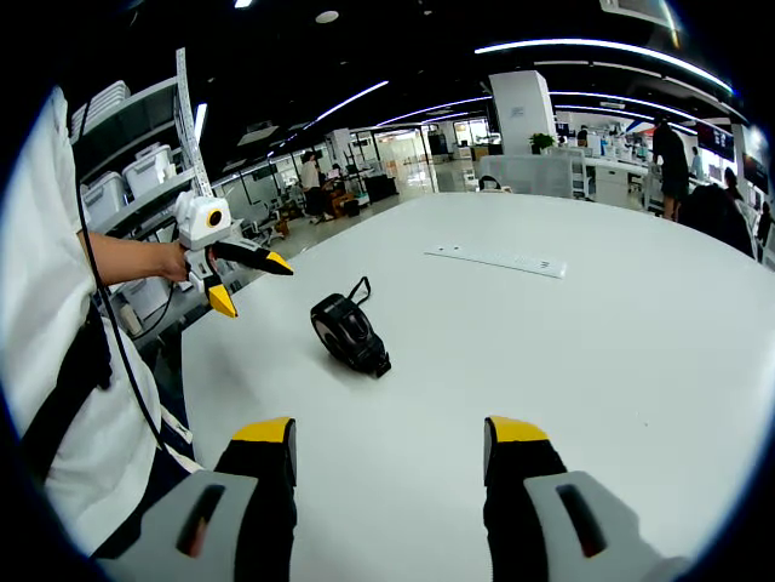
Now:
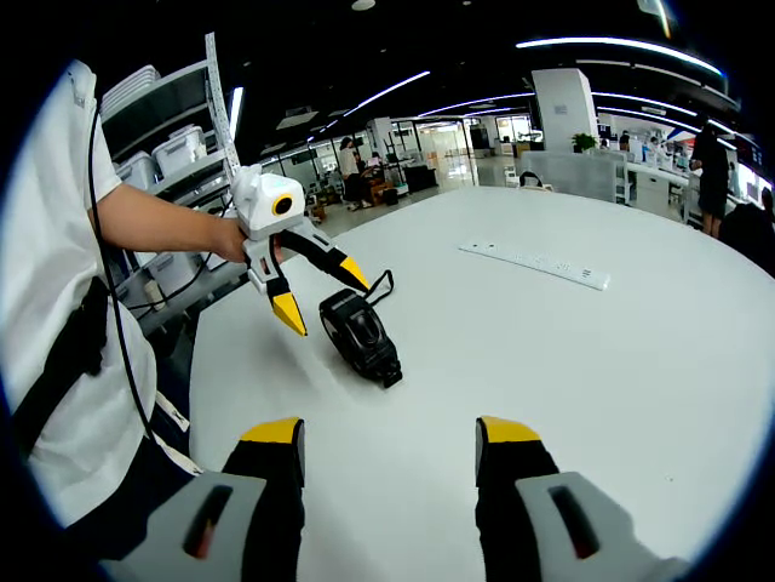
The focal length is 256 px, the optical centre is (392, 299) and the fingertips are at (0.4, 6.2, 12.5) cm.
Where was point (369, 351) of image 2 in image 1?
[360, 346]
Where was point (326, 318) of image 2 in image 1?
[319, 321]
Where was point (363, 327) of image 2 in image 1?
[355, 325]
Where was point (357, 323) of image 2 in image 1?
[350, 321]
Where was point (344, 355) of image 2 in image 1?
[336, 355]
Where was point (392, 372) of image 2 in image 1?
[382, 363]
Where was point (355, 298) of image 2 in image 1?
[344, 301]
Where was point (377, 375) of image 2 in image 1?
[369, 366]
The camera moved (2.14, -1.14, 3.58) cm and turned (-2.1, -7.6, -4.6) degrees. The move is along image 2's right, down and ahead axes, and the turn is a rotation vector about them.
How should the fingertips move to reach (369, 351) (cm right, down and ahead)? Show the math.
Same point in image 1: (360, 346)
Lens distortion: small
Without the rotation = (360, 346) rotated by (2.1, 7.6, 4.6) degrees = (391, 335)
Shift in x = 391 − 369 = 22 px
Pixels from centre = 391 − 392 = -1 px
Depth = (focal length × move right − pixels from centre × move ahead) ÷ shift = (256 × 2.14 − (-1) × 3.58) ÷ 22 = (547.84 − (-3.58)) ÷ 22 = 551.42 ÷ 22 = 25.1 cm
Right of the camera = (x − centre x) × depth ÷ focal length = (369 − 392) × 25.1 ÷ 256 = -2.3 cm
Down from the camera = (y − centre y) × depth ÷ focal length = (351 − 299) × 25.1 ÷ 256 = 5.1 cm
Offset = (right, down, depth) − fingertips = (-2.3, 5.1, 25.1) − (0.4, 6.2, 12.5) = (-2.7, -1.1, 12.6) cm
Between the fingers? no
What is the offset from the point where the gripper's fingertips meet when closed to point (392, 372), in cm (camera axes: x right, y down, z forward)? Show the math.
Same point in image 1: (382, 363)
Lens distortion: small
Without the rotation = (382, 363) rotated by (2.1, 7.6, 4.6) degrees = (411, 354)
Shift in x = 411 − 392 = 19 px
Pixels from centre = 411 − 392 = 19 px
Depth = (focal length × move right − pixels from centre × move ahead) ÷ shift = (256 × 2.14 − 19 × 3.58) ÷ 19 = (547.84 − 68.02) ÷ 19 = 479.82 ÷ 19 = 25.3 cm
Right of the camera ≈ -0.1 cm
Down from the camera ≈ 7.4 cm
Offset = (right, down, depth) − fingertips = (-0.1, 7.4, 25.3) − (0.4, 6.2, 12.5) = (-0.5, 1.2, 12.8) cm
Between the fingers? no
